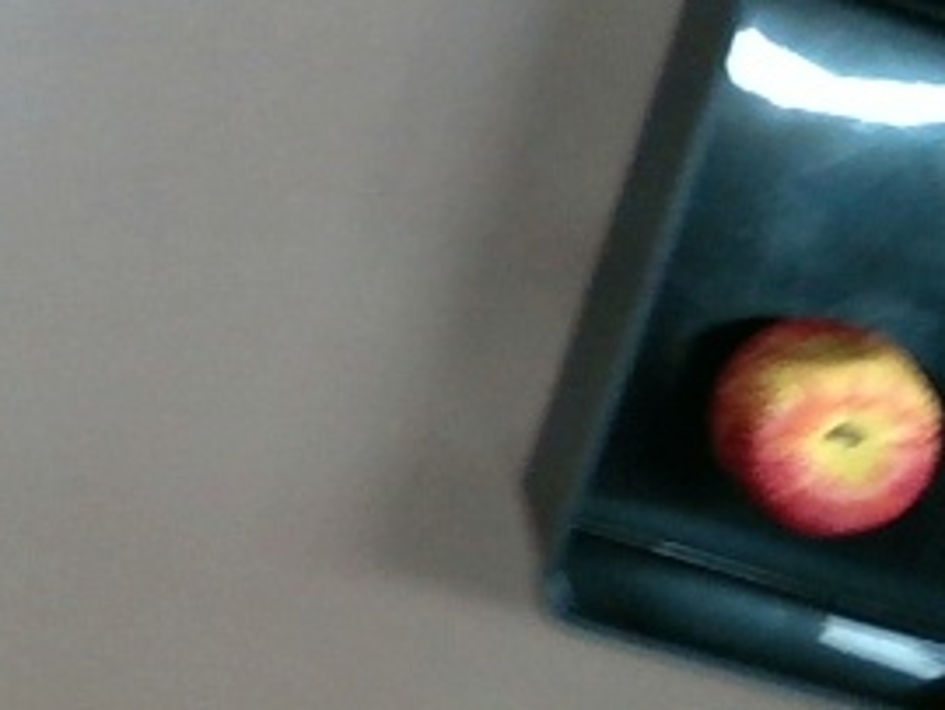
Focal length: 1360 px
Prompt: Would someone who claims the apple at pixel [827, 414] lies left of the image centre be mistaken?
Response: yes

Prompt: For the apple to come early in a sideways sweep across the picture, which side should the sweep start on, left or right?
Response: right

